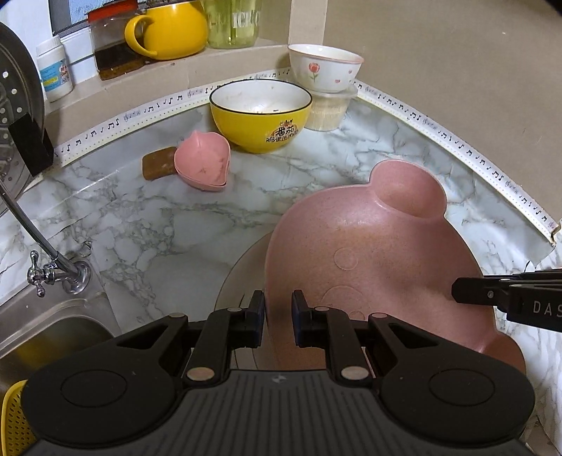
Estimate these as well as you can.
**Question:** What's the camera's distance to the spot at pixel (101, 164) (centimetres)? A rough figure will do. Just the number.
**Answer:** 29

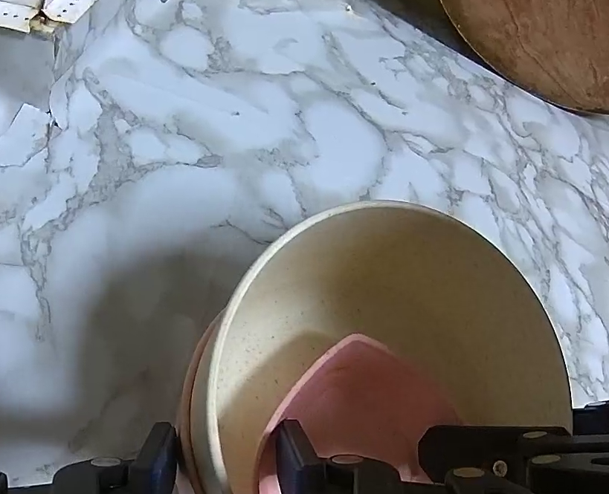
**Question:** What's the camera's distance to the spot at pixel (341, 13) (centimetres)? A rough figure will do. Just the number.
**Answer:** 45

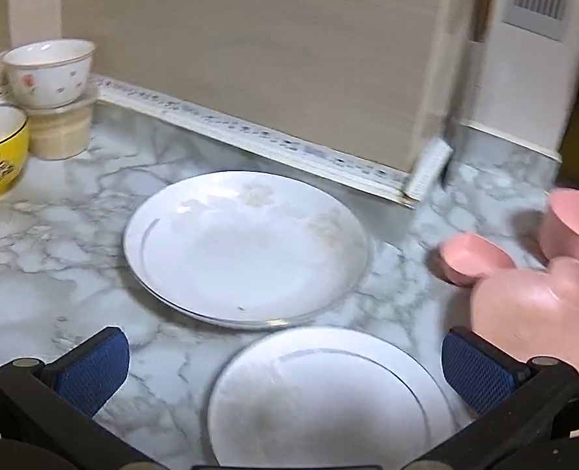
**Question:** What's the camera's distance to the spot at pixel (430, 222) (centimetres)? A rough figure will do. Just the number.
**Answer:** 52

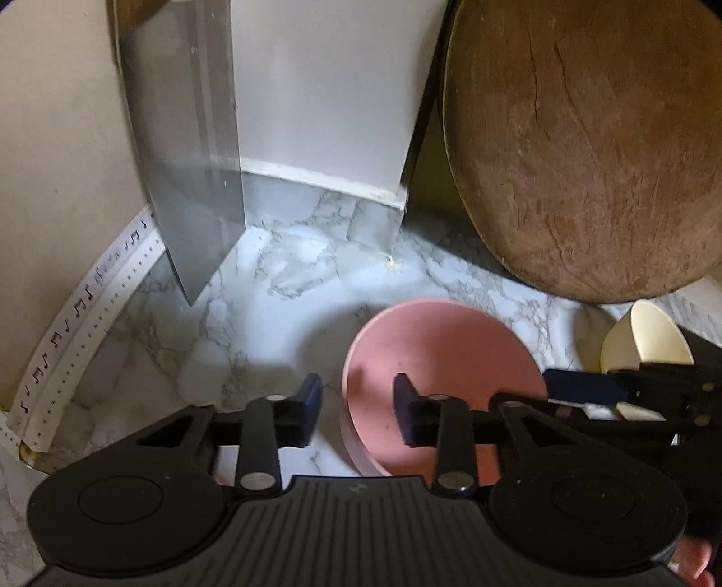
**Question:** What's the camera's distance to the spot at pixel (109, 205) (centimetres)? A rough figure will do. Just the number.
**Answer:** 14

